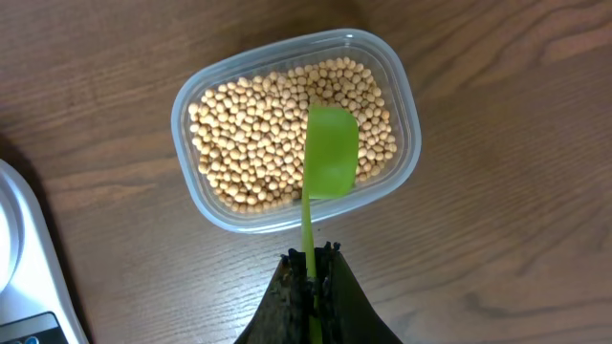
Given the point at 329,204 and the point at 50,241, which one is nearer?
the point at 329,204

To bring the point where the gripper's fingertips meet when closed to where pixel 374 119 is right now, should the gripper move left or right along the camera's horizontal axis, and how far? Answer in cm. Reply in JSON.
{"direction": "right", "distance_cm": 5.2}

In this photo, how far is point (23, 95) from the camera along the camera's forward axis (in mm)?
272

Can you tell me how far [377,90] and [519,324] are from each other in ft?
0.84

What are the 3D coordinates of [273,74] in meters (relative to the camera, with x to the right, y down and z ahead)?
(-0.021, -0.069, 0.222)

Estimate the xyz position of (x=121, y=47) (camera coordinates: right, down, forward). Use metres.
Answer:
(-0.160, -0.109, 0.272)

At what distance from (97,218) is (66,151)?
0.07m

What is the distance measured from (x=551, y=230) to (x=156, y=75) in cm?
38.5

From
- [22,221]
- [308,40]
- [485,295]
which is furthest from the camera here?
[485,295]

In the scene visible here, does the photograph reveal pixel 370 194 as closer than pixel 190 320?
Yes

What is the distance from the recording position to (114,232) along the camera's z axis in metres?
0.28

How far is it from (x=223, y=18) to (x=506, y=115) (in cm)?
26.8

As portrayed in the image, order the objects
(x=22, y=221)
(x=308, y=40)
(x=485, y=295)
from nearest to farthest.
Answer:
1. (x=308, y=40)
2. (x=22, y=221)
3. (x=485, y=295)

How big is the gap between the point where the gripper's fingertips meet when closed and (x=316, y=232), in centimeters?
18.8

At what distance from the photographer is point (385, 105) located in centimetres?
22.5

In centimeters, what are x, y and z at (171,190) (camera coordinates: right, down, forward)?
(-11.8, 1.8, 27.8)

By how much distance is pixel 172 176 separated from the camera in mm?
277

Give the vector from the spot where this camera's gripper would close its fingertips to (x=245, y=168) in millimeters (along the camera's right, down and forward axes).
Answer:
(-41, -36, 127)

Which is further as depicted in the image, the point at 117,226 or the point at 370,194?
the point at 117,226

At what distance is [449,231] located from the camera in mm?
282

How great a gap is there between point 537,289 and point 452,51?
0.765ft

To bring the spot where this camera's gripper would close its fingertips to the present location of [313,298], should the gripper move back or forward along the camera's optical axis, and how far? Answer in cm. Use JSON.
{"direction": "back", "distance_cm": 2.2}

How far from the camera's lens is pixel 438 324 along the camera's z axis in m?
0.28

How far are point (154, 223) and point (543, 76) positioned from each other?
0.38 m

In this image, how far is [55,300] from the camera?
10.14 inches

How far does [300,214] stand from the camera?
20.8 centimetres

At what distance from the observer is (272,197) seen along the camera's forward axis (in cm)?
22.5
